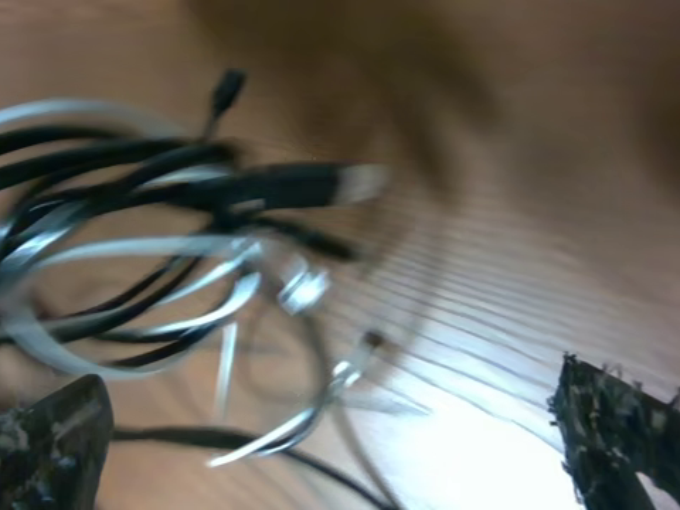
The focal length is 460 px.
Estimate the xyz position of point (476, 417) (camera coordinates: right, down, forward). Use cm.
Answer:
(5.3, 6.3, 18.1)

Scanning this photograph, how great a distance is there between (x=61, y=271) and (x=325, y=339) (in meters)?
0.227

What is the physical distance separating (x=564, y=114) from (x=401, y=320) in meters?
0.098

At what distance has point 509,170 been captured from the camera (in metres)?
0.169

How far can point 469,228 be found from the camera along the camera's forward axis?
17.8cm

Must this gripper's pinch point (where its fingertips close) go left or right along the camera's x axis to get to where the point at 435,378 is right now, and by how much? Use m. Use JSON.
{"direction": "right", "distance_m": 0.043}

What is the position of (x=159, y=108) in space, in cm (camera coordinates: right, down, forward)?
(-10.5, -8.5, 26.0)

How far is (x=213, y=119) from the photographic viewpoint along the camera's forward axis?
0.240m

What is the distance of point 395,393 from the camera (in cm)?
19.8

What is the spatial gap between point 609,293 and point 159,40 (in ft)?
0.841

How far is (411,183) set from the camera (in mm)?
188

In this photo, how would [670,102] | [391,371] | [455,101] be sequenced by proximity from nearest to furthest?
1. [670,102]
2. [455,101]
3. [391,371]

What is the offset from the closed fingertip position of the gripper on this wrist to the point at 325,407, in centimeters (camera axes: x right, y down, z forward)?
(-0.3, 3.7, 12.1)

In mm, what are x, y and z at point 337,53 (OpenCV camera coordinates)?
(-1, -88, 201)

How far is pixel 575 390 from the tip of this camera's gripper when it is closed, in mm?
51

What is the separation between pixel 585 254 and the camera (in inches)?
6.27

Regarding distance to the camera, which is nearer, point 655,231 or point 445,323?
point 655,231

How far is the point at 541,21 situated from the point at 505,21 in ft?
0.041

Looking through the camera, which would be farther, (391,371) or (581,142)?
(391,371)

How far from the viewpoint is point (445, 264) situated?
18.3 cm

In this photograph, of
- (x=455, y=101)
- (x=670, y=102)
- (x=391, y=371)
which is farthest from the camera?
(x=391, y=371)

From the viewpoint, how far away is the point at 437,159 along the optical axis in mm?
182

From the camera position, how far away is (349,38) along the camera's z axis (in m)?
0.197

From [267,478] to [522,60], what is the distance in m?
0.224

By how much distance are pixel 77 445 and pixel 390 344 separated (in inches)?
5.29

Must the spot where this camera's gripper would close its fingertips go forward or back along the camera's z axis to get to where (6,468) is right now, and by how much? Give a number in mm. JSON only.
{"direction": "back", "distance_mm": 29}

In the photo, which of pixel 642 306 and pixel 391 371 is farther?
pixel 391 371
